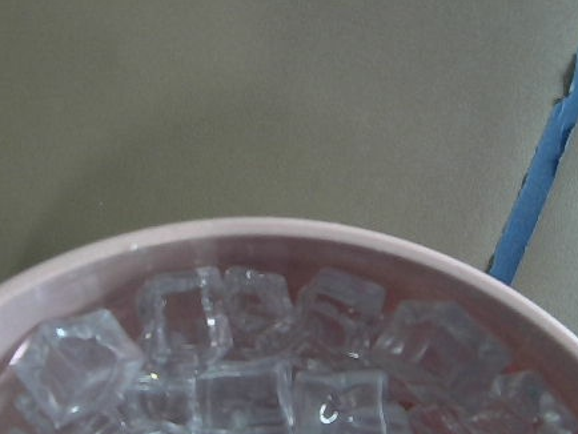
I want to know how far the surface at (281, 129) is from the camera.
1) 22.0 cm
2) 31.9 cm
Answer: 1
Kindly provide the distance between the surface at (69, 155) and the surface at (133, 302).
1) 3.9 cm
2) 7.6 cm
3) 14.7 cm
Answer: 2
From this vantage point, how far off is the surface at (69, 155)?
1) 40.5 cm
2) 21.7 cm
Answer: 2
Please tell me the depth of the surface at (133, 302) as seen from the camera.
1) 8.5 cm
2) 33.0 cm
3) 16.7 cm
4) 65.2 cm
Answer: 3
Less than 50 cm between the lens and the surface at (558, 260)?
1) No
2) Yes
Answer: 2
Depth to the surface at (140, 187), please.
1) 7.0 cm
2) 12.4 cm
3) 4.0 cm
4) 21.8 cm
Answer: 4
